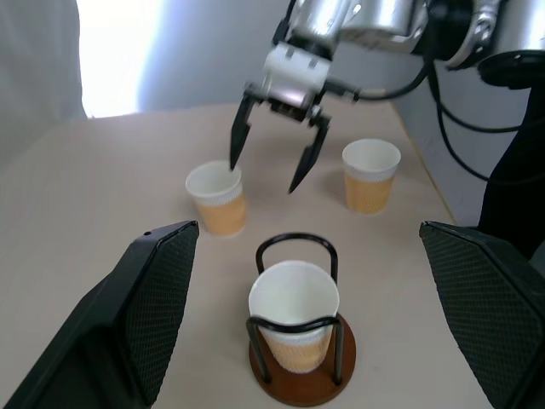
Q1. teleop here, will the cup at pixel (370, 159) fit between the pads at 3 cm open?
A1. No

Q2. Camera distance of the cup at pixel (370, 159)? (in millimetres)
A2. 438 mm

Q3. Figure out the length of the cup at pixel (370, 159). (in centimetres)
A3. 9.6 cm

